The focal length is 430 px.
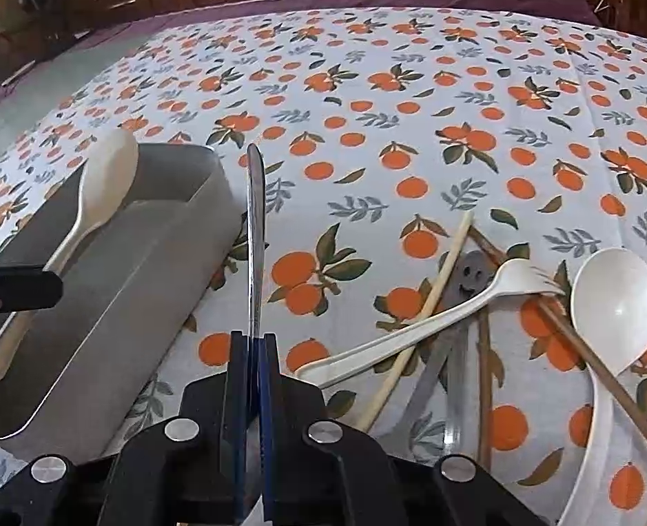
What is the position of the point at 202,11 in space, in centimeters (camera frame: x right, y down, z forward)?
(-38.1, -85.6, 121.8)

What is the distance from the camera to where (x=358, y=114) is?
35.1 cm

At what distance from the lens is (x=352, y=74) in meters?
0.410

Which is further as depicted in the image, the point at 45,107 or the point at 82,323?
the point at 45,107

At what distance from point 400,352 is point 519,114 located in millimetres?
243

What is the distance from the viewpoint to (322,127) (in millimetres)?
347

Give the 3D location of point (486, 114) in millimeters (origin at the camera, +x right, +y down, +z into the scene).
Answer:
(142, -121, 326)

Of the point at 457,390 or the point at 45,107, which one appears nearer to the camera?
the point at 457,390

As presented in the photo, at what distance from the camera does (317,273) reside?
0.792ft

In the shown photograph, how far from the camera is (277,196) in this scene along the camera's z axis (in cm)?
29.3

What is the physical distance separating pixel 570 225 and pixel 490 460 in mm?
155

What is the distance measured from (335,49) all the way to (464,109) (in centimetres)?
20.8

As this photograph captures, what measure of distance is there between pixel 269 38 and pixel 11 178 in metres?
0.399

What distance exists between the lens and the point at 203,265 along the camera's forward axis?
0.238 m

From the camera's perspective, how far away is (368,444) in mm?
79

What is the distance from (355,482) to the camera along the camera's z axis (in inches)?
2.69

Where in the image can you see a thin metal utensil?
[254, 218]
